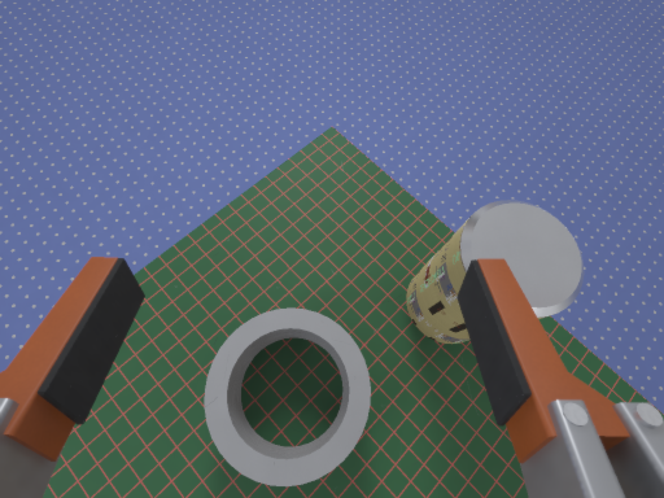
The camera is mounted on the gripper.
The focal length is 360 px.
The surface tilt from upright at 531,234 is 90 degrees.
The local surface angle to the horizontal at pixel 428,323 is 90 degrees.
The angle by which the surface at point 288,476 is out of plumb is 90 degrees.
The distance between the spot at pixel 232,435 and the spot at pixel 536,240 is 0.204m.
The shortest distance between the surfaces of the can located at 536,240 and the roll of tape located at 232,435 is 0.056m.
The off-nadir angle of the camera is 22 degrees.
